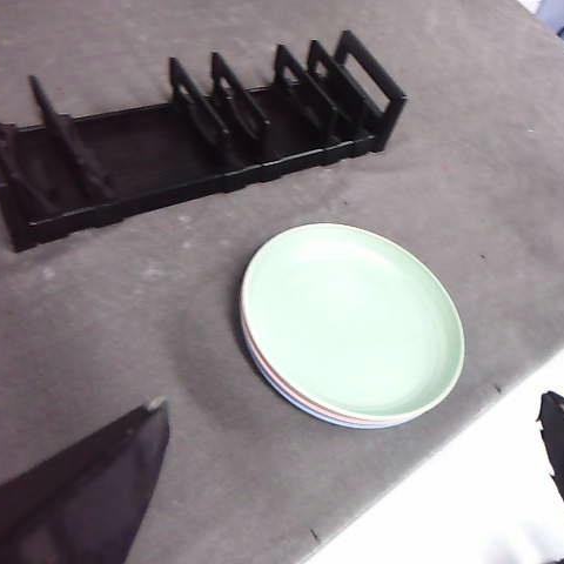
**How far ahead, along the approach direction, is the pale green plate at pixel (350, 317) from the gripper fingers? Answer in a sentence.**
The fingertips would draw even with the pale green plate at pixel (350, 317) after a forward move of 34.3 centimeters.

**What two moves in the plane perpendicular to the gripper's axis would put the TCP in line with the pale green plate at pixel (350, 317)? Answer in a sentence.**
The in-plane displacement from the gripper axis to the pale green plate at pixel (350, 317) amounts to 0.6 centimeters left and 13.1 centimeters down.

